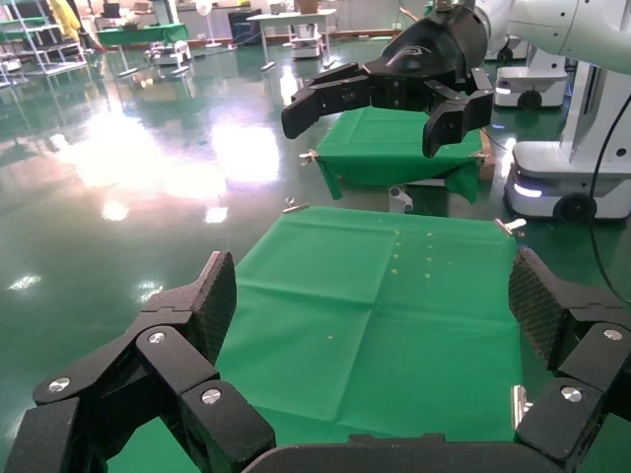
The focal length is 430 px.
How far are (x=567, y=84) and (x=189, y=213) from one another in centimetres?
350.4

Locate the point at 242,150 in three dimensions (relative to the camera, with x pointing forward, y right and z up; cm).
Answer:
(344.8, -57.4, 68.2)

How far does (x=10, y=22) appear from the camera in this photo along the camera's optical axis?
5.962m

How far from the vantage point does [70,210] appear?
2.764 metres

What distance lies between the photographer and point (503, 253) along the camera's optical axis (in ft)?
3.062

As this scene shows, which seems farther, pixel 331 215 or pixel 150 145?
pixel 150 145

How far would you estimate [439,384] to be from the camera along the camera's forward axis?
663 millimetres

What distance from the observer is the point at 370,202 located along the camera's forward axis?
2009mm

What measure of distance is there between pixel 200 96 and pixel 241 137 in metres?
1.520

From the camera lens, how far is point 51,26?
6301 mm

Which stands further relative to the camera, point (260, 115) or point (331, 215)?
point (260, 115)

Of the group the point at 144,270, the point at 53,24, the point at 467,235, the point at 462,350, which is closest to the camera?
the point at 462,350

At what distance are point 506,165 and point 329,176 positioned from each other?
1784 millimetres

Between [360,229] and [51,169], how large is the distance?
309.5 cm

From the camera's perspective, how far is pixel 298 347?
2.450 feet

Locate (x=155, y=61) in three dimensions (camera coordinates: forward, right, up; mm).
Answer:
(6428, -2325, 2555)

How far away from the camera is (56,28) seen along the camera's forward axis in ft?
21.144

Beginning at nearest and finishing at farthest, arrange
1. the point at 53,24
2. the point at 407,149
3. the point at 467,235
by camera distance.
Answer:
the point at 467,235
the point at 407,149
the point at 53,24

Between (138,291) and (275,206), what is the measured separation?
946 mm

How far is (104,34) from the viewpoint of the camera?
6.104 metres

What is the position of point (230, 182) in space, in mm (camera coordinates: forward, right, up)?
(2975, -575, 366)

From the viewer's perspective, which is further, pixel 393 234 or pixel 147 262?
pixel 147 262

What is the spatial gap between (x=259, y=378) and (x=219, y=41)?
23.905 ft
